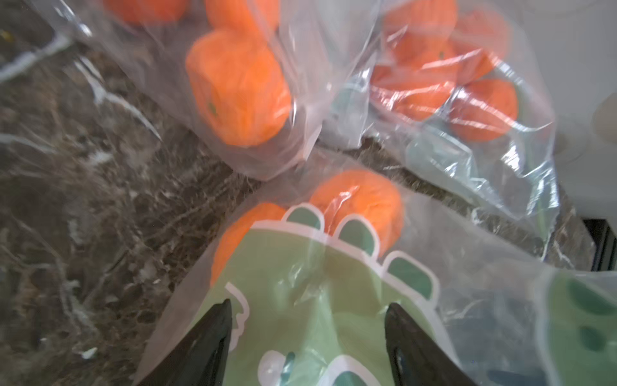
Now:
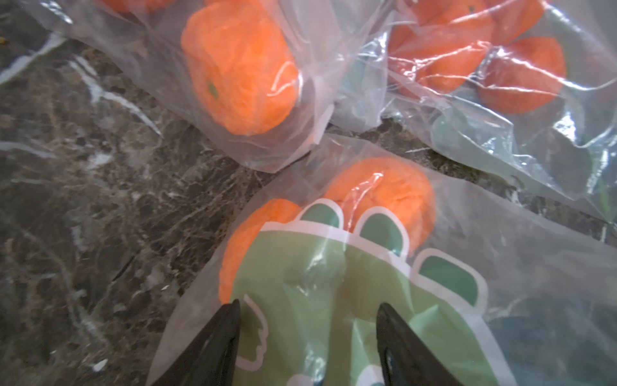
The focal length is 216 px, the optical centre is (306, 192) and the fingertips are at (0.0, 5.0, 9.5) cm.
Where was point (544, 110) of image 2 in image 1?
[497, 143]
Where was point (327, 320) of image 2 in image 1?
[305, 309]
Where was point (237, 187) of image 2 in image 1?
[230, 191]
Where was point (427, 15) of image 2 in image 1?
[404, 56]
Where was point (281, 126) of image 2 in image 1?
[274, 142]
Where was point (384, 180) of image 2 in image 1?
[361, 190]
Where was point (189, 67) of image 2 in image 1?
[193, 83]
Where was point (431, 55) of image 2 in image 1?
[406, 88]
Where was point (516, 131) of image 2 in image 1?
[474, 158]
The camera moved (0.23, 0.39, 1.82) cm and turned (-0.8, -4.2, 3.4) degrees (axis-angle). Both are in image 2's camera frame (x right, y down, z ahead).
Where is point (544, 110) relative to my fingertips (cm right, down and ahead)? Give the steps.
In image 1: (497, 143)
Lens distortion: small
Corrected for the turn = (497, 143) rotated by (0.8, 4.2, -3.4) degrees = (524, 124)
Shift in x = 524 − 544 = -20 px
Pixels from centre = 524 − 306 = 218 px
Depth = (focal length × move right − pixels from centre × move ahead) ÷ shift = (216 × 0.23 − 218 × 1.82) ÷ (-20) = (49.68 − 396.76) ÷ (-20) = -347.08 ÷ (-20) = 17.4 cm
Right of the camera ≈ 19.3 cm
Down from the camera ≈ -6.2 cm
From the fingertips = (right, down, depth) − fingertips = (19.3, -6.2, 17.4) − (0.0, 5.0, 9.5) = (19.3, -11.2, 7.9) cm
Between the fingers? no
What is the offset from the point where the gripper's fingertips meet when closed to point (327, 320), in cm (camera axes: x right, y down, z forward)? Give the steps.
In image 1: (305, 309)
Lens distortion: small
Corrected for the turn = (305, 309) rotated by (0.8, 4.2, -3.4) degrees = (328, 305)
Shift in y = 305 − 320 = -15 px
Pixels from centre = 305 − 192 = 113 px
Depth = (focal length × move down − pixels from centre × move ahead) ÷ shift = (216 × 0.39 − 113 × 1.82) ÷ (-15) = (84.24 − 205.66) ÷ (-15) = -121.42 ÷ (-15) = 8.1 cm
Right of the camera ≈ 0.8 cm
Down from the camera ≈ 4.5 cm
From the fingertips = (right, down, depth) − fingertips = (0.8, 4.5, 8.1) − (0.0, 5.0, 9.5) = (0.8, -0.5, -1.4) cm
Between the fingers? maybe
